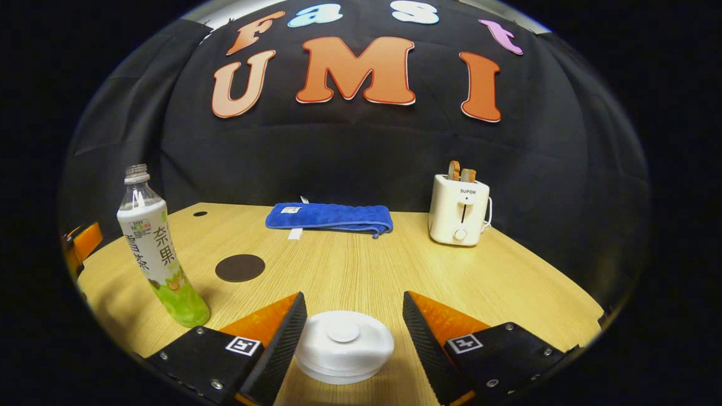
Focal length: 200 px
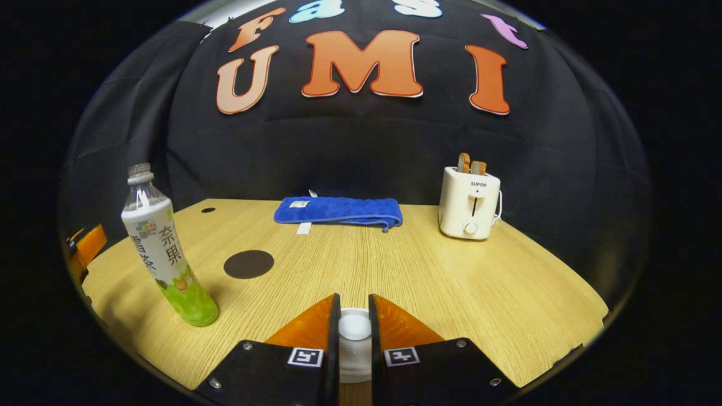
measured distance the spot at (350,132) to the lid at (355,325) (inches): 24
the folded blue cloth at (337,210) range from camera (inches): 22
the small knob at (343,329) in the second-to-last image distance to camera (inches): 5
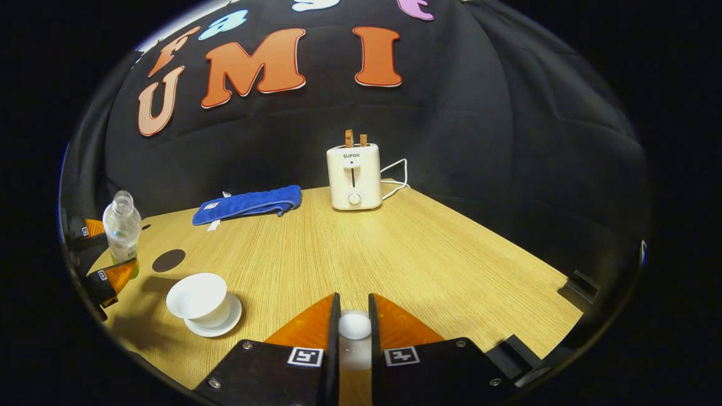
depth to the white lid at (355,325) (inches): 4
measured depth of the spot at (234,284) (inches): 9
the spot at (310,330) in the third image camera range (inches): 3
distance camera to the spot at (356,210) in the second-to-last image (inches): 22
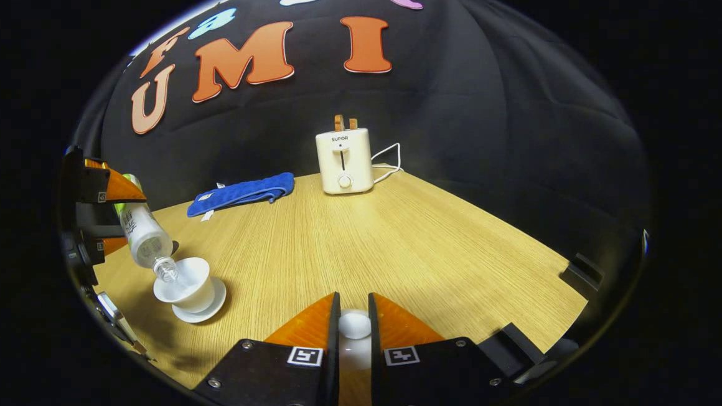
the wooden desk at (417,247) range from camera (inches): 10
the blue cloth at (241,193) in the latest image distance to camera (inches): 20
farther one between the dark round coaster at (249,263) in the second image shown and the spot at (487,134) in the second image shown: spot at (487,134) in the second image shown
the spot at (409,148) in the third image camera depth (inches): 29
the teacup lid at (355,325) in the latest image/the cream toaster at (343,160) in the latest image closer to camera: teacup lid
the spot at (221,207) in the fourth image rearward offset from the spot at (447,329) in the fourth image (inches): 14
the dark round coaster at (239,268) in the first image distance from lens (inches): 11
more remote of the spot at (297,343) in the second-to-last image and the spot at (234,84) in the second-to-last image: spot at (234,84) in the second-to-last image
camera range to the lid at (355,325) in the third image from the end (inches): 4
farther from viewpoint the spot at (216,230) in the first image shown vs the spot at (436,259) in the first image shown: spot at (216,230) in the first image shown
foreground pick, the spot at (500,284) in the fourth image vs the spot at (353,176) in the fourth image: spot at (500,284) in the fourth image
